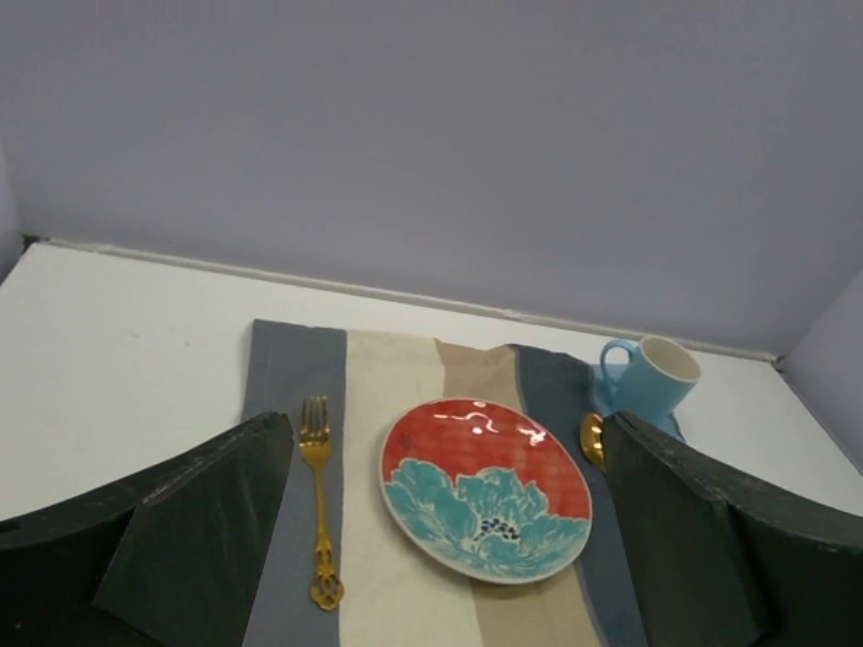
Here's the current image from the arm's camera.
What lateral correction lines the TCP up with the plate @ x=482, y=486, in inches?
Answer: 0.8 inches right.
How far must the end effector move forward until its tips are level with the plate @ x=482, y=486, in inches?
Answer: 6.9 inches.
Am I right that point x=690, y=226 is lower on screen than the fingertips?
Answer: No.
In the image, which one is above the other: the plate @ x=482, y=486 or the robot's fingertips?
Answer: The robot's fingertips.
